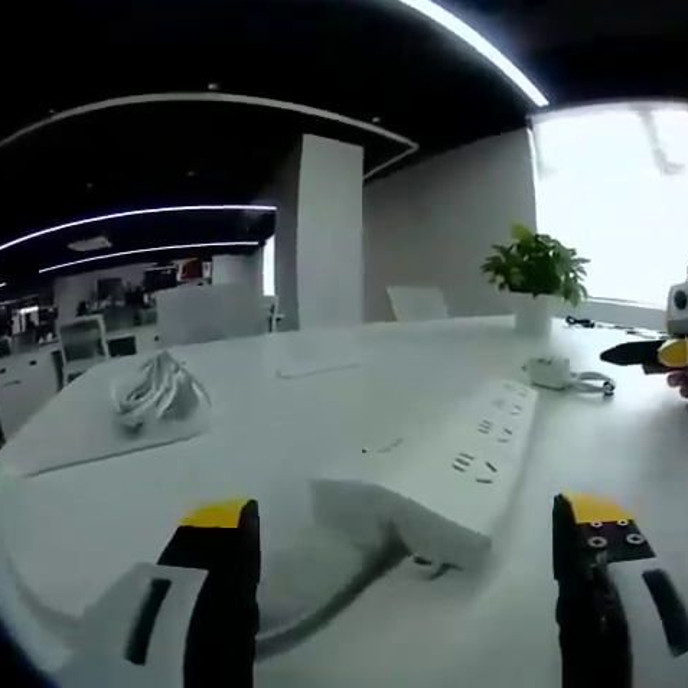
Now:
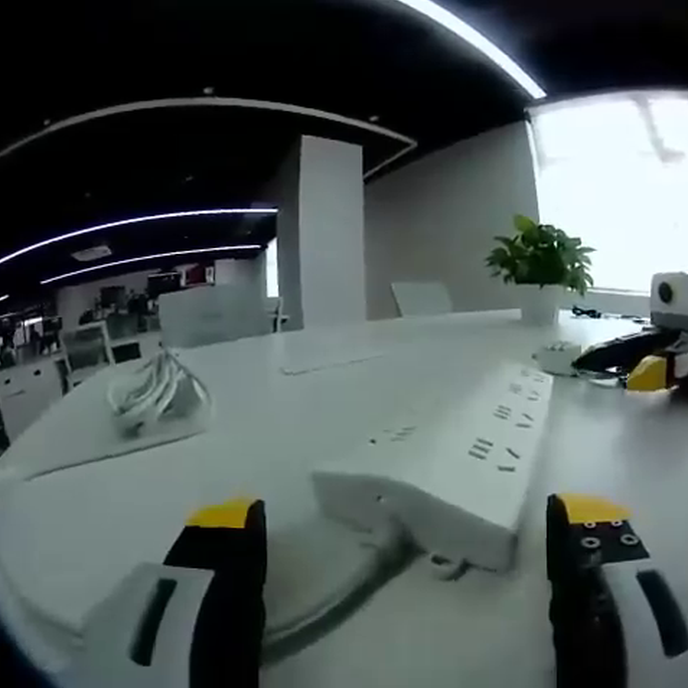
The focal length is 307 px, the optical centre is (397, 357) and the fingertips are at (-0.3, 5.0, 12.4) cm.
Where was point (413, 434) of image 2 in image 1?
[401, 445]
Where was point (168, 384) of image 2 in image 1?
[168, 385]
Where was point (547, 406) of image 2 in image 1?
[529, 420]
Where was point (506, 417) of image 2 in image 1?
[488, 431]
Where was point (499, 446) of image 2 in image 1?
[479, 460]
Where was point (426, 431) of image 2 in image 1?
[413, 443]
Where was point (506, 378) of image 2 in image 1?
[491, 392]
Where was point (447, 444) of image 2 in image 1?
[432, 457]
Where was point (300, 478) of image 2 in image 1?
[295, 483]
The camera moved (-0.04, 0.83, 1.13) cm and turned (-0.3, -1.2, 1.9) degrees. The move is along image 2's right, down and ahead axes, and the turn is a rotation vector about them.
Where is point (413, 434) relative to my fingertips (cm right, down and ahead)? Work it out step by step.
In image 1: (401, 445)
Lens distortion: small
With the camera's turn undone = (401, 445) rotated by (0.3, 1.2, -1.9) degrees = (410, 443)
Parallax in y = 443 − 434 = 9 px, too small to triangulate
Depth by eye ≈ 14.6 cm
Right of the camera = (x − centre x) × depth ÷ focal length = (413 − 397) × 14.6 ÷ 307 = 0.8 cm
Down from the camera = (y − centre y) × depth ÷ focal length = (434 − 357) × 14.6 ÷ 307 = 3.7 cm
Offset = (right, down, depth) − fingertips = (0.8, 3.7, 14.6) − (-0.3, 5.0, 12.4) = (1.1, -1.3, 2.2) cm
Between the fingers? no
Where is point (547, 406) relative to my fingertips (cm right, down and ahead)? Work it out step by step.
In image 1: (529, 420)
Lens distortion: too large to triangulate
Depth by eye ≈ 19.6 cm
Right of the camera ≈ 10.6 cm
Down from the camera ≈ 3.4 cm
Offset = (right, down, depth) − fingertips = (10.6, 3.4, 19.6) − (-0.3, 5.0, 12.4) = (10.9, -1.6, 7.2) cm
Between the fingers? no
